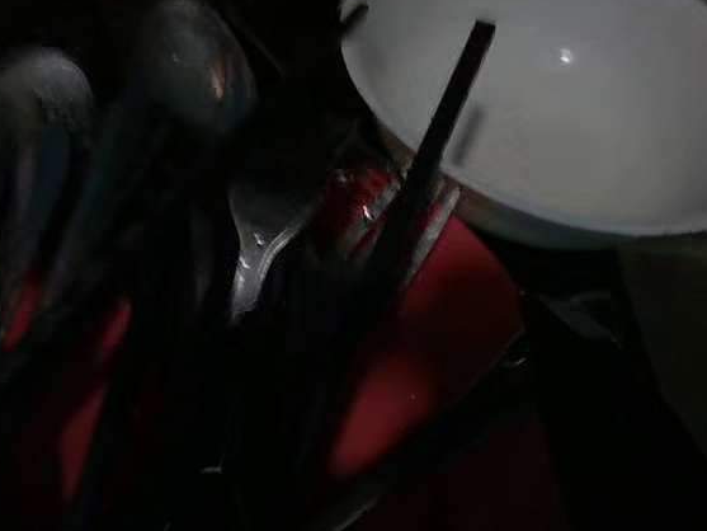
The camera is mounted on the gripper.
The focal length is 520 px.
1. how much deeper in the frame is point <169, 33> than point <109, 353>
4.4 cm
2. How far off is point <93, 107> from whoever took this picture?
15.8 cm
3. is point <164, 109> nearer to camera compared to point <67, 269>
No
4. Measure the straight-line distance from point <3, 248> to point <93, 107>.
5.2 cm
5. Is point <65, 131> at a shallower depth than point <3, 248>?
No
6. Measure point <164, 109> to point <67, 269>, straight line.
5.9 cm
